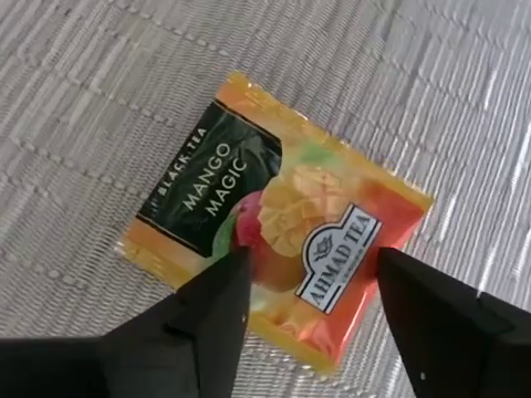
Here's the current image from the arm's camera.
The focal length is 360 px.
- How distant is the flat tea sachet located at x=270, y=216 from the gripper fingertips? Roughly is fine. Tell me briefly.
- About 0.02 meters straight-line.
